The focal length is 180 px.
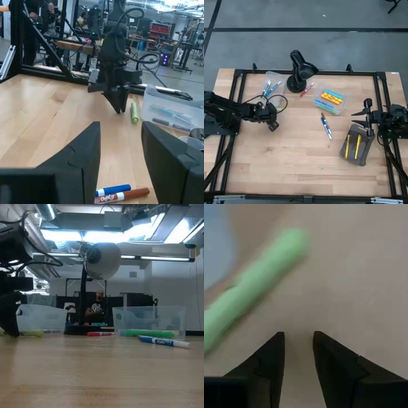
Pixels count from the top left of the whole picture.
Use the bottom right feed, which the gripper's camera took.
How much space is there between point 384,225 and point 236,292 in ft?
0.367

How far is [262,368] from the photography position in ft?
0.198

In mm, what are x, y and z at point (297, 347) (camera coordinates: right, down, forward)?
(-6, 25, 114)

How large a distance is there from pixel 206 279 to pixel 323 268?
7.7 cm

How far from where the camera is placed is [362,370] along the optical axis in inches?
2.58

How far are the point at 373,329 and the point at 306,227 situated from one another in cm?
8.1

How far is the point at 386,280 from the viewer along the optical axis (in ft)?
0.428

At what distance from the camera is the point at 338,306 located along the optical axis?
122 mm

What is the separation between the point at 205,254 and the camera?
0.112 m

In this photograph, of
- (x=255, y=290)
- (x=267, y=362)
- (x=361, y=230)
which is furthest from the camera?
(x=361, y=230)

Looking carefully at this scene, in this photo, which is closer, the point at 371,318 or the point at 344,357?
the point at 344,357

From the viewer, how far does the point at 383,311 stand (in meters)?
0.126

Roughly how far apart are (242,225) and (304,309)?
0.234ft

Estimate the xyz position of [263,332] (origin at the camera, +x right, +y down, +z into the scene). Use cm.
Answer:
(-2.7, 1.7, 11.2)

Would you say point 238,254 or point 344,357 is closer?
point 344,357

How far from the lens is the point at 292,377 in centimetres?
11.0

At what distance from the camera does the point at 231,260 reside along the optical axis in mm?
115
